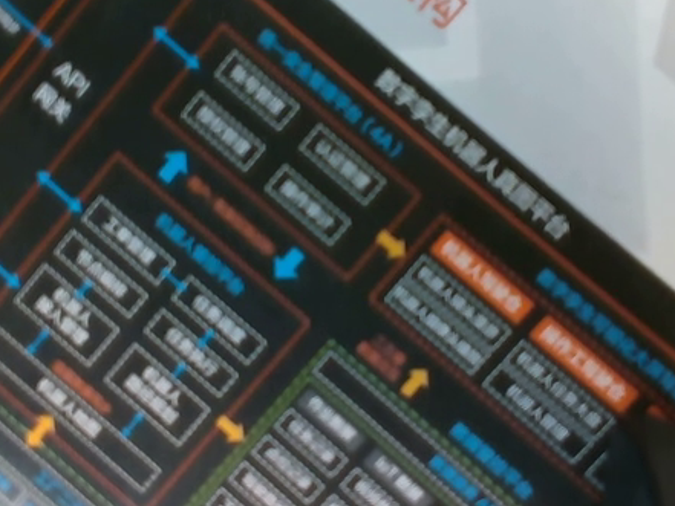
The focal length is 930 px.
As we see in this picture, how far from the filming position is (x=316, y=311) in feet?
0.439

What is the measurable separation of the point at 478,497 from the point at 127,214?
6.5 cm

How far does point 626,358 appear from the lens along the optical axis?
5.09 inches

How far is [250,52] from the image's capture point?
134 mm

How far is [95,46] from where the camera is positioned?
0.137 meters

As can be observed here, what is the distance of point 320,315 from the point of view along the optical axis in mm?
134

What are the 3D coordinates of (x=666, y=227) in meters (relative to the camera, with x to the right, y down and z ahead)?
(0.046, -0.004, 0.133)

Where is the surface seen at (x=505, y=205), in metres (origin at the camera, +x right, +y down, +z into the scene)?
(0.024, -0.007, 0.131)

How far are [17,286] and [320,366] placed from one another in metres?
0.048

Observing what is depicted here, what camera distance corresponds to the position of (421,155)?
0.432 ft

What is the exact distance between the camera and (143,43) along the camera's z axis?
0.445 ft

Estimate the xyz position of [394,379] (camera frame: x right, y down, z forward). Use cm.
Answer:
(0.8, 1.8, 13.3)

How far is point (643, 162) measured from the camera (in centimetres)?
13.2

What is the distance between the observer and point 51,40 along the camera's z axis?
0.452 ft

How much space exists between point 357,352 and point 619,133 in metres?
0.048

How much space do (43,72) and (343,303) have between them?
2.23 inches

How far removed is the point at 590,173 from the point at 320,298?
0.042 meters
